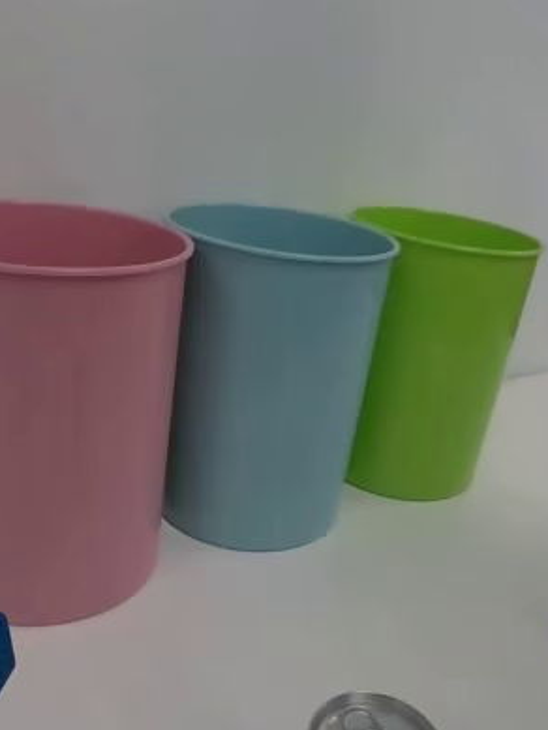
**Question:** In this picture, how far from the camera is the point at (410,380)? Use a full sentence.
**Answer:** By my estimate, the point at (410,380) is 23.4 inches from the camera.

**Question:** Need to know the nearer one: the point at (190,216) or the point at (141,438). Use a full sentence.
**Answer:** When the point at (190,216) and the point at (141,438) are compared by distance to the camera, the closer is the point at (141,438).

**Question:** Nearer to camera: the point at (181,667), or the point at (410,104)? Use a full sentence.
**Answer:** Between the point at (181,667) and the point at (410,104), the one closer to the camera is the point at (181,667).

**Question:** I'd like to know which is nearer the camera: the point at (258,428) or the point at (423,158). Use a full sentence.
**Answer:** Of the point at (258,428) and the point at (423,158), the camera is closer to the point at (258,428).

